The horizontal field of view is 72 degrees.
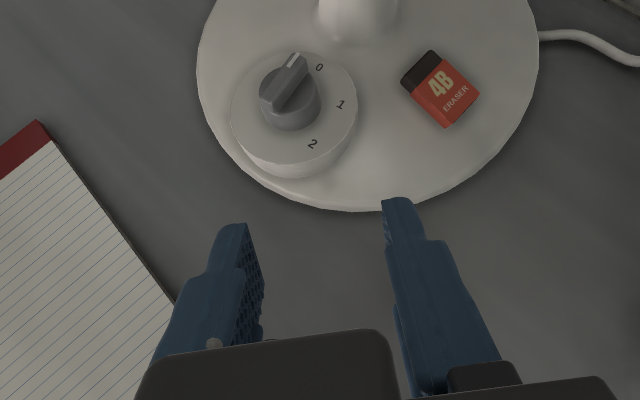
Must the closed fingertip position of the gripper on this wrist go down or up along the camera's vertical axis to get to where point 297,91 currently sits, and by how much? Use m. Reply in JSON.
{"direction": "up", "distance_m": 0.070}

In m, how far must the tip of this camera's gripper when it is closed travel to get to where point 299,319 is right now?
0.092

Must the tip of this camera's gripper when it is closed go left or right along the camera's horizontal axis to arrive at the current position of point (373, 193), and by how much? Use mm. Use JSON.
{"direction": "right", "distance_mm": 29}

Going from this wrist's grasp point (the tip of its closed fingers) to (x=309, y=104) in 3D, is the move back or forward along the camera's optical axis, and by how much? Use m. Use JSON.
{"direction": "forward", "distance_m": 0.060}

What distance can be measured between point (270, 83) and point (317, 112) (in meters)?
0.030

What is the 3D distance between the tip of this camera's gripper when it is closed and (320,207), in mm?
92

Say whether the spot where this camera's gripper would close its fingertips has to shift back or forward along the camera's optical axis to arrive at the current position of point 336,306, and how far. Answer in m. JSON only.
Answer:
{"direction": "forward", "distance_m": 0.077}

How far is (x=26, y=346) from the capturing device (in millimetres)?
241

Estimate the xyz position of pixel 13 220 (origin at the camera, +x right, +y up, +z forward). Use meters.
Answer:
(-0.187, -0.012, 0.267)

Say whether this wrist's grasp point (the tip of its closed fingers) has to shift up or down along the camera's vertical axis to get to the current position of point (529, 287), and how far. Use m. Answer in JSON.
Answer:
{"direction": "down", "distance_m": 0.029}

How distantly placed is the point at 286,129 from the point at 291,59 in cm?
3.5

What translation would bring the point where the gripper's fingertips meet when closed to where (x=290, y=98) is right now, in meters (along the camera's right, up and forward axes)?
(-0.015, 0.066, 0.061)

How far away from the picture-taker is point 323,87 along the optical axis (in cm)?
23.6

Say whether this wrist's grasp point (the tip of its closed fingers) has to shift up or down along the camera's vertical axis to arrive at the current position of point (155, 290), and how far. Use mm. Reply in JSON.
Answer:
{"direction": "down", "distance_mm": 34}

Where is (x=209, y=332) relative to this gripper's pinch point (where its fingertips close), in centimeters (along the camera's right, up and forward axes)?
(-2.7, -1.6, -5.2)

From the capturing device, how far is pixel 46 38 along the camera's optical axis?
32.1 cm

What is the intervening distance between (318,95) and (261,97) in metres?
0.031

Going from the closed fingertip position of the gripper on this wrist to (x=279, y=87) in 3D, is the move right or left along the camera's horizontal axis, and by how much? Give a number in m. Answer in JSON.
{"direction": "left", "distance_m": 0.019}

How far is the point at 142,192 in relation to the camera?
0.271 meters

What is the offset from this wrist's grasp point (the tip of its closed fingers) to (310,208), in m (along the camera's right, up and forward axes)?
(-0.005, 0.011, 0.097)
